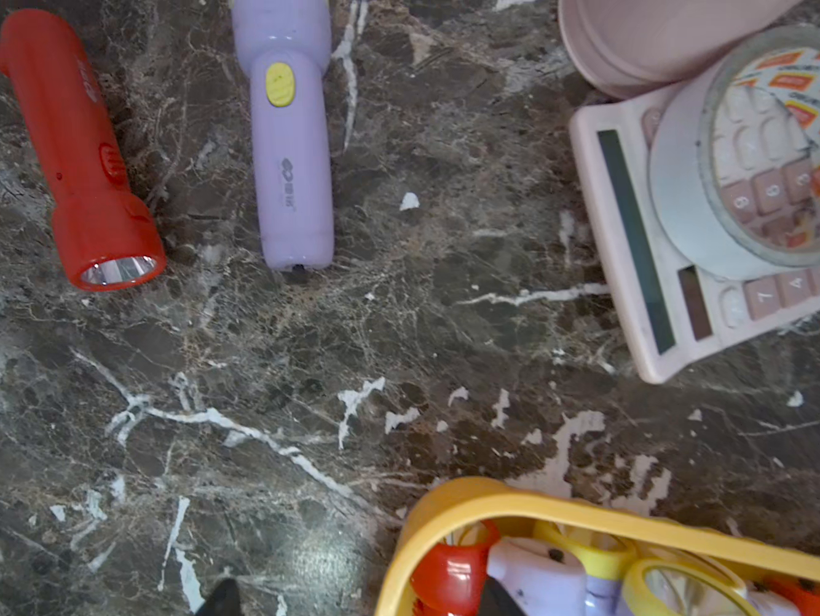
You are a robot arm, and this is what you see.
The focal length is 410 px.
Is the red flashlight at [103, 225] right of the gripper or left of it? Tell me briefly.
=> Compared with the jaws, the red flashlight at [103, 225] is off to the left.
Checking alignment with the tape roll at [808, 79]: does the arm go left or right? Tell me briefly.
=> The tape roll at [808, 79] lies to the gripper's right.
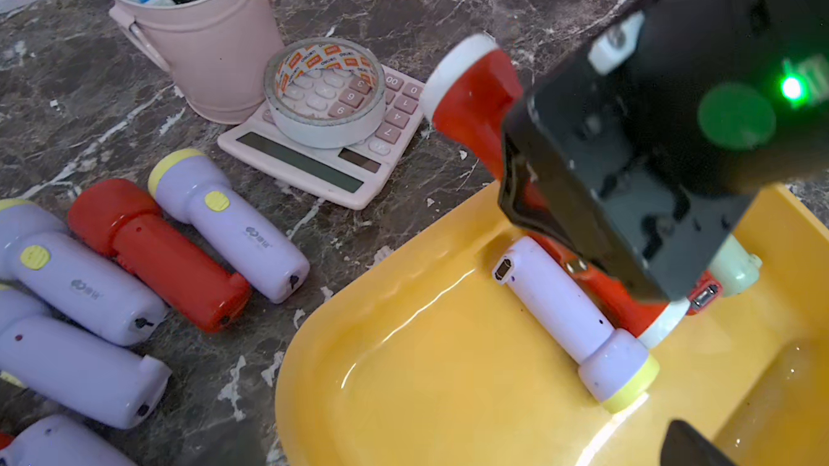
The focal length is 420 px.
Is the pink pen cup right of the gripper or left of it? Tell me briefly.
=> Compared with the jaws, the pink pen cup is off to the left.
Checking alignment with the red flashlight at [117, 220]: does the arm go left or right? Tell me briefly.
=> The red flashlight at [117, 220] lies to the gripper's left.
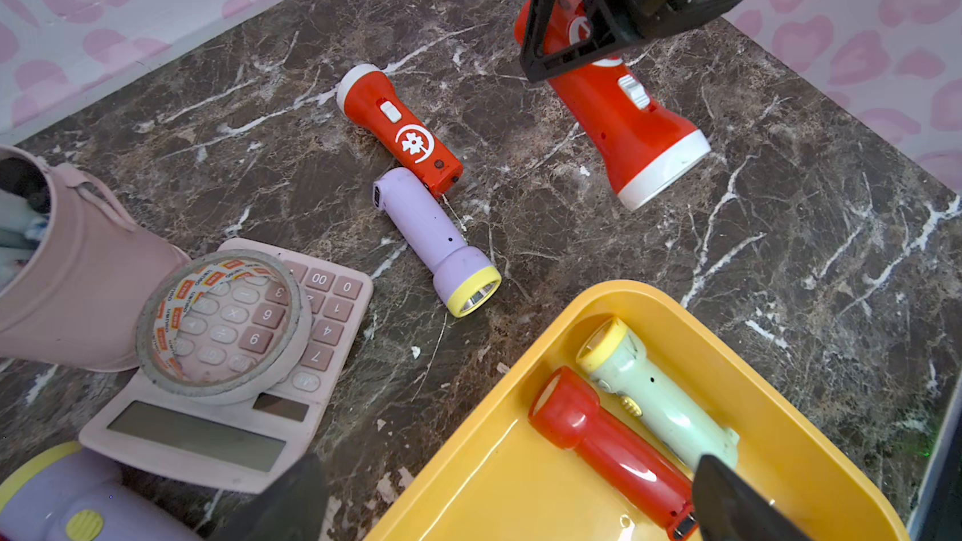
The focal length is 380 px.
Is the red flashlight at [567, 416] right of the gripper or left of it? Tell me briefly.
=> Compared with the jaws, the red flashlight at [567, 416] is off to the right.
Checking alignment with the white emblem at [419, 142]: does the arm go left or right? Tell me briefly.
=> The white emblem at [419, 142] lies to the gripper's left.
